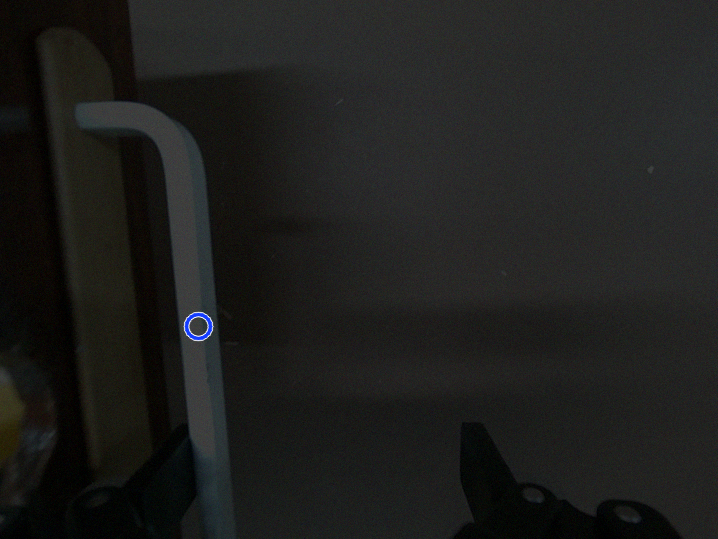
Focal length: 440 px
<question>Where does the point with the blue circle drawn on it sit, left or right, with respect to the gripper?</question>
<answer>left</answer>
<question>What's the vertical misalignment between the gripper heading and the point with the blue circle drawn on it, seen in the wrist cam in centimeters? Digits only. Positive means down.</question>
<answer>-4.9</answer>
